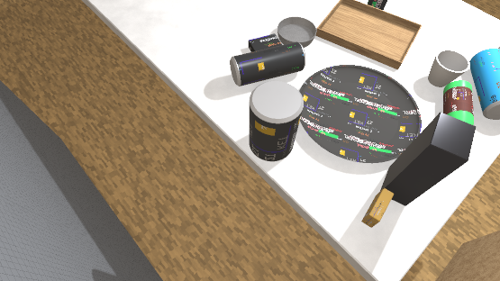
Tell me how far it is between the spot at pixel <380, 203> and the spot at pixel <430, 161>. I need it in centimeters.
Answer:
9
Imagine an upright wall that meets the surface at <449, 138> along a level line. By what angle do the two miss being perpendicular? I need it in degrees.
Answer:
0
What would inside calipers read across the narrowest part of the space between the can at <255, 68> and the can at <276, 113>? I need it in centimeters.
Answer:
9
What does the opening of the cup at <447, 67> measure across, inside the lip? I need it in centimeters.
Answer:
5
